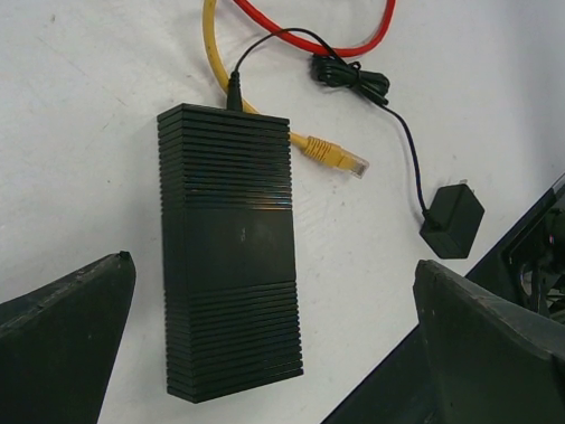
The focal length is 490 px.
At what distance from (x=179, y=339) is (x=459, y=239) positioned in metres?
0.229

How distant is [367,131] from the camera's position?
13.65 inches

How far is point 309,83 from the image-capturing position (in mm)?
316

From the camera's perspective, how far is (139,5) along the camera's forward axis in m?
0.248

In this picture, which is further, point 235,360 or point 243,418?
point 243,418

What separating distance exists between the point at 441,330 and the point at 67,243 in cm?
16.7

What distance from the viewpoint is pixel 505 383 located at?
86 mm

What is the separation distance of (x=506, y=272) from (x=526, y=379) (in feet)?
1.340

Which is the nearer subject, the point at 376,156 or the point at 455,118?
the point at 376,156

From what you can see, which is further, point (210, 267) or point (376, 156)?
point (376, 156)

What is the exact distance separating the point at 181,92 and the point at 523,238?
0.361 m

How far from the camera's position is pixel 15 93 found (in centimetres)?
20.9

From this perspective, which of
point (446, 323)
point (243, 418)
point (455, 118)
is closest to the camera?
point (446, 323)

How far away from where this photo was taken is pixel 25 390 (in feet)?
0.299

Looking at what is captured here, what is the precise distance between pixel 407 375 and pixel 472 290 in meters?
0.262

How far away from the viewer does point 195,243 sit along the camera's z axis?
0.227 meters

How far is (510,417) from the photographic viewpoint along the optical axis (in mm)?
83

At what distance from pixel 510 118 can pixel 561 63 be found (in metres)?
0.162

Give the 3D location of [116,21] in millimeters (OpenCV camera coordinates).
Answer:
(-82, -94, 239)

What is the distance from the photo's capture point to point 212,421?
0.252m

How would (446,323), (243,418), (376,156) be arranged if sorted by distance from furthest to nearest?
(376,156) → (243,418) → (446,323)

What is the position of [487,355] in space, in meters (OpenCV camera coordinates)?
(0.040, 0.028, 0.093)

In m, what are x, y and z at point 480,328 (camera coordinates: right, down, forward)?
(0.040, 0.023, 0.096)
